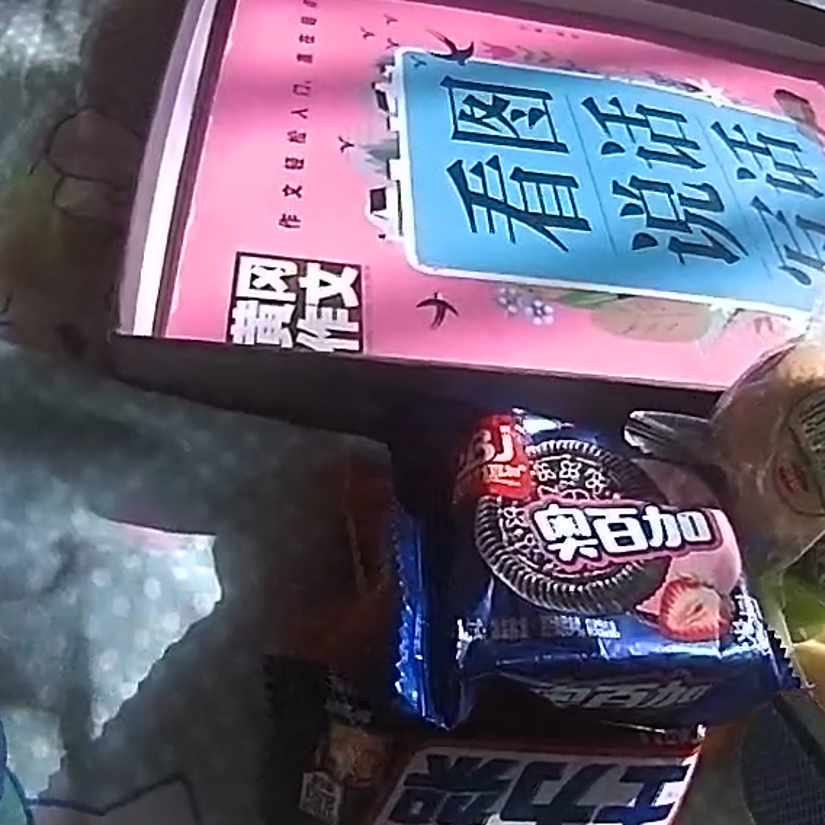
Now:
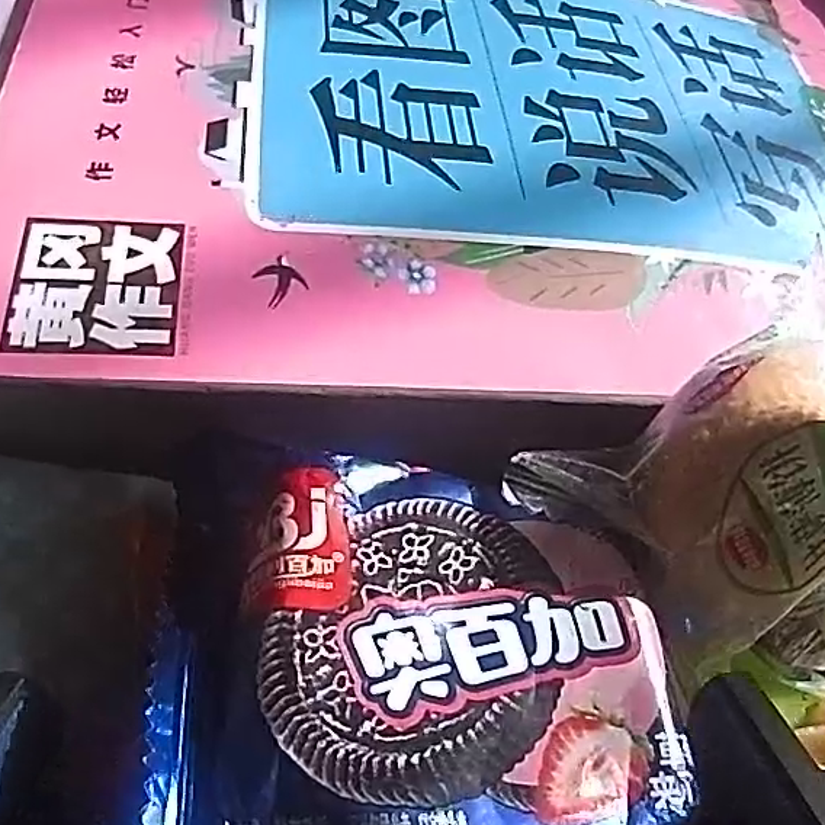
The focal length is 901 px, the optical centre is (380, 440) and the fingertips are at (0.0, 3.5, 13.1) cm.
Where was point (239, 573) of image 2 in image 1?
[452, 478]
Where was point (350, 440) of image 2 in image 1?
[516, 402]
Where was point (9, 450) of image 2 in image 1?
[253, 410]
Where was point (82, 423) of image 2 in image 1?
[317, 388]
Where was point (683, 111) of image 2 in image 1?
[736, 194]
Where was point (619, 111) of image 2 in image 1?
[686, 193]
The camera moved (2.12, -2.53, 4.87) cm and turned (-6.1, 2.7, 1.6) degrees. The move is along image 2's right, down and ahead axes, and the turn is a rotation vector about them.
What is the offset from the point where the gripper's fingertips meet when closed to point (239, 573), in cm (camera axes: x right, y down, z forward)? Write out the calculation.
In image 1: (452, 478)
Lens distortion: small
Without the rotation = (452, 478) rotated by (6.1, -2.7, -1.6) degrees = (409, 381)
Parallax in y = 381 - 573 = -192 px
Pixels from centre = 381 - 440 = -59 px
Depth = (focal length * move down - pixels from centre * move ahead) / parallax = (901 * (-2.53) - (-59) * 4.87) / (-192) = (-2279.53 - (-287.33)) / (-192) = -1992.2 / (-192) = 10.4 cm
Right of the camera = (x - centre x) * depth / focal length = (239 - 380) * 10.4 / 901 = -1.6 cm
Down from the camera = (y - centre y) * depth / focal length = (573 - 440) * 10.4 / 901 = 1.5 cm
From the fingertips = (right, down, depth) - fingertips = (-1.6, 1.5, 10.4) - (0.0, 3.5, 13.1) = (-1.6, -2.0, -2.7) cm
Between the fingers? no
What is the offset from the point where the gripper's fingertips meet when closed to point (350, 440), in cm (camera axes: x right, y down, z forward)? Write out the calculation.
In image 1: (516, 402)
Lens distortion: small
Without the rotation = (516, 402) rotated by (6.1, -2.7, -1.6) degrees = (472, 302)
Parallax in y = 302 - 440 = -138 px
Pixels from centre = 302 - 440 = -138 px
Depth = (focal length * move down - pixels from centre * move ahead) / parallax = (901 * (-2.53) - (-138) * 4.87) / (-138) = (-2279.53 - (-672.06)) / (-138) = -1607.47 / (-138) = 11.6 cm
Right of the camera = (x - centre x) * depth / focal length = (350 - 380) * 11.6 / 901 = -0.4 cm
Down from the camera = (y - centre y) * depth / focal length = (440 - 440) * 11.6 / 901 = 0.0 cm
From the fingertips = (right, down, depth) - fingertips = (-0.4, 0.0, 11.6) - (0.0, 3.5, 13.1) = (-0.4, -3.5, -1.5) cm
Between the fingers? no
